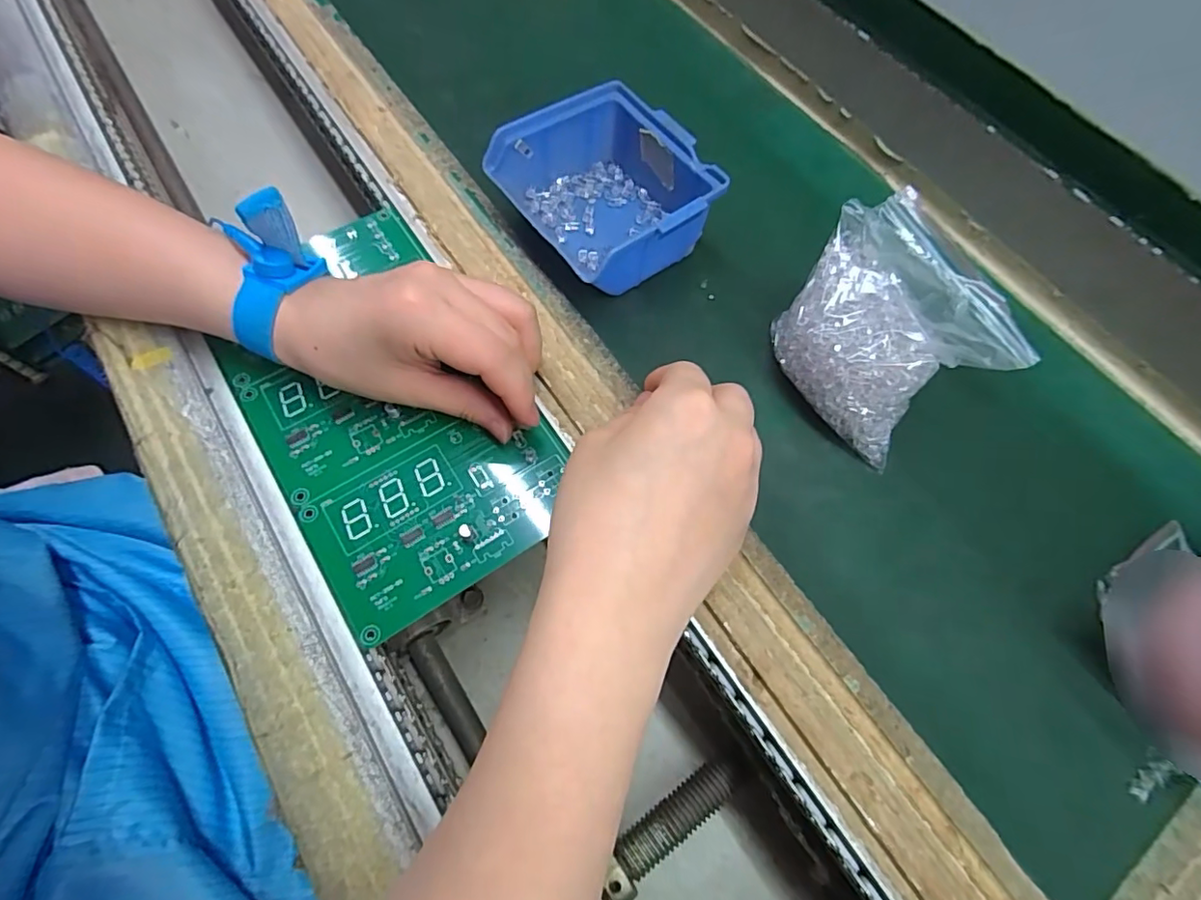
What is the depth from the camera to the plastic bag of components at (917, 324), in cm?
28.1
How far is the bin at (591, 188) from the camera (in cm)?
31.4
